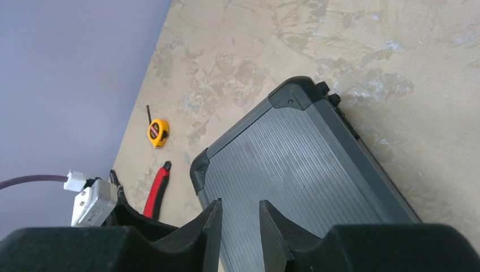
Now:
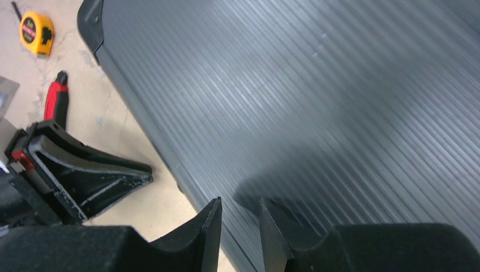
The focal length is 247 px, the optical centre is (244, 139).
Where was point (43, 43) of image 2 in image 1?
[161, 140]
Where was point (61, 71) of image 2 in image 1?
[168, 161]
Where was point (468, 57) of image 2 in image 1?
out of view
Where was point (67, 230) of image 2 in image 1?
on the gripper
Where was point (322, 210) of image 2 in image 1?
out of view
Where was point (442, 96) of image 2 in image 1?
out of view
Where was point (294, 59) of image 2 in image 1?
hidden
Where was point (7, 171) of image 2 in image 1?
hidden
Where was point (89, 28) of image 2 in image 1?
[198, 175]
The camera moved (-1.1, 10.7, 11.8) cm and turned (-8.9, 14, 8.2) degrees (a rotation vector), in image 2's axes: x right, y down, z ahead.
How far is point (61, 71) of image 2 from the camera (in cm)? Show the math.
Match in image 1: (168, 161)
Lens distortion: small
With the camera's turn undone = (168, 161) rotated by (8.9, -14, -8.2) degrees = (97, 139)
Parallax in y = 139 − 71 = 68 px
Pixels from centre = 139 − 139 = 0 px
Depth = (focal length × move down − pixels from centre × move ahead) / parallax = (247 × 10.7 − 0 × 11.8) / 68 = (2642.9 − 0) / 68 = 2642.9 / 68 = 38.9 cm
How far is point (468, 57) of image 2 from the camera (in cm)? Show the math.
Match in image 1: out of view, so can't triangulate
Depth by eye ≈ 10.7 cm
